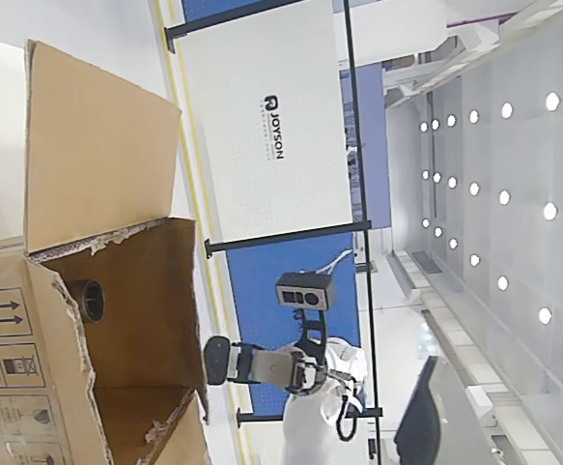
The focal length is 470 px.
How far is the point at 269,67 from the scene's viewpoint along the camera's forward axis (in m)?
3.197

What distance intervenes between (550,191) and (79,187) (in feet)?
22.925

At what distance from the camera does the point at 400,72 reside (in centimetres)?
711.2

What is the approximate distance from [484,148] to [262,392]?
567.0 centimetres

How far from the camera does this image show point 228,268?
3.474 meters

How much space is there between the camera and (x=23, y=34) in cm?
165.4

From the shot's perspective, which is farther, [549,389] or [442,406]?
[549,389]

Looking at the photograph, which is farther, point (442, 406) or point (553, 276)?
point (553, 276)

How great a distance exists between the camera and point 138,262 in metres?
0.574

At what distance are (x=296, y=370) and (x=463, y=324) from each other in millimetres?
7625

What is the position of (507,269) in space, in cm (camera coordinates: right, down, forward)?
(321.4, 54.8, 718.9)

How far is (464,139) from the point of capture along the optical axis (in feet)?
26.471

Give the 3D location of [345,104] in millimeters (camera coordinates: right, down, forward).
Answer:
(384, -778, 3247)

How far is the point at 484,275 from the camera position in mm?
7586

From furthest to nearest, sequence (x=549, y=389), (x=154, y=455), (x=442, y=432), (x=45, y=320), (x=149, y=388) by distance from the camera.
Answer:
(x=549, y=389) > (x=149, y=388) > (x=154, y=455) > (x=45, y=320) > (x=442, y=432)

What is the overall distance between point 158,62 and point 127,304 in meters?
2.771

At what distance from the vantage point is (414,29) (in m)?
5.328

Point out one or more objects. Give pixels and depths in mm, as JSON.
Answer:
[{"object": "box", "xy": [16, 370], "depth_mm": 280}]
